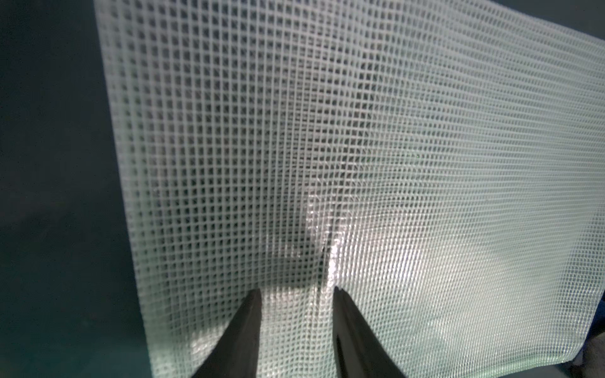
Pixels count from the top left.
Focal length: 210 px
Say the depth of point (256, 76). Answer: 72 mm from the camera.
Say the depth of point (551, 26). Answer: 101 mm from the camera.
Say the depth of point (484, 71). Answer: 98 mm from the camera.
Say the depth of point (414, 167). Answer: 101 mm from the camera.
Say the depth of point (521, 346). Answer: 183 mm from the camera.
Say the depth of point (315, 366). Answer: 117 mm from the camera.
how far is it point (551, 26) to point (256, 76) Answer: roughly 143 mm
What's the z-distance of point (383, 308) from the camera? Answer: 122 mm.
